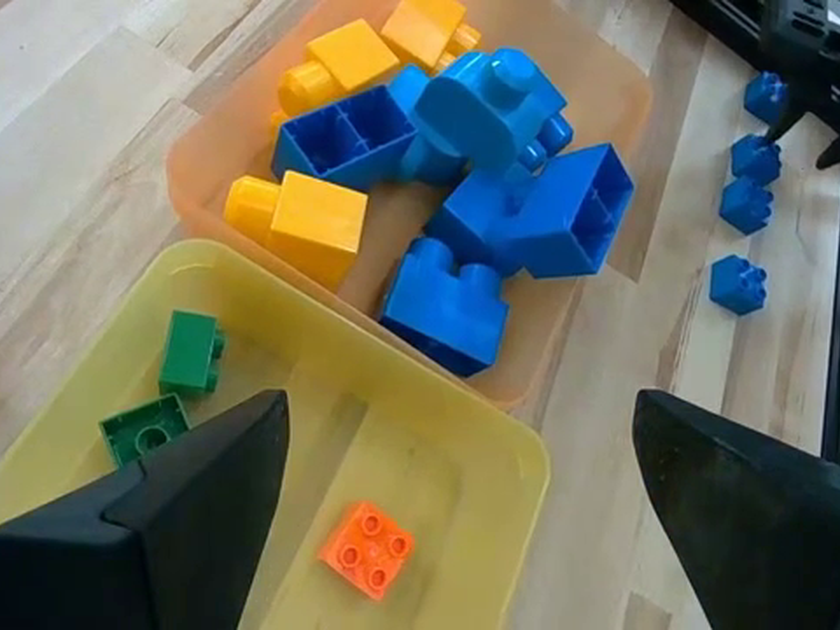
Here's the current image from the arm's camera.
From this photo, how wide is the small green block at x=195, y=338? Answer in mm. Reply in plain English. The span of the small green block at x=195, y=338 from edge to edge is 20 millimetres.
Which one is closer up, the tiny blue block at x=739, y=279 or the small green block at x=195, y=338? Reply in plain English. Looking at the tiny blue block at x=739, y=279 and the small green block at x=195, y=338, what sits nearer the lens is the small green block.
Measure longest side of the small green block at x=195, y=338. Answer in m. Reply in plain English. The longest side of the small green block at x=195, y=338 is approximately 0.034 metres.
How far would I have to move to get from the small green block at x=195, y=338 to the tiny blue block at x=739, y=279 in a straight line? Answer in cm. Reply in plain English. The actual distance between the small green block at x=195, y=338 and the tiny blue block at x=739, y=279 is close to 36.3 centimetres.
